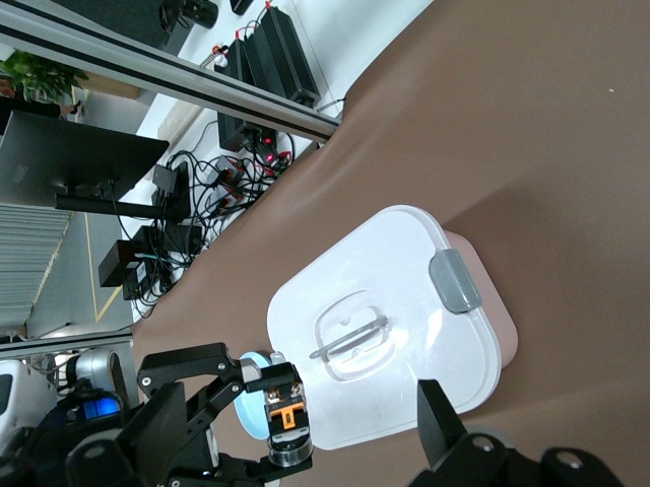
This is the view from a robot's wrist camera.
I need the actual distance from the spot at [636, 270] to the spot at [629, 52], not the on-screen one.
roughly 0.240 m
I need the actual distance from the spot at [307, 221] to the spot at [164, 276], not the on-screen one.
roughly 0.668 m
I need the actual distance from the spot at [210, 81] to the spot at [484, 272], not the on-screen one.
roughly 0.447 m
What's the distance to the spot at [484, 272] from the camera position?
About 0.500 m.
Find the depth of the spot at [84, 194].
About 1.103 m from the camera.
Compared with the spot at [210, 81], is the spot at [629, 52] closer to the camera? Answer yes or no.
yes
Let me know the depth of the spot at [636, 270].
It's about 0.416 m away.
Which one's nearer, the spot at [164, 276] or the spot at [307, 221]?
The spot at [307, 221].
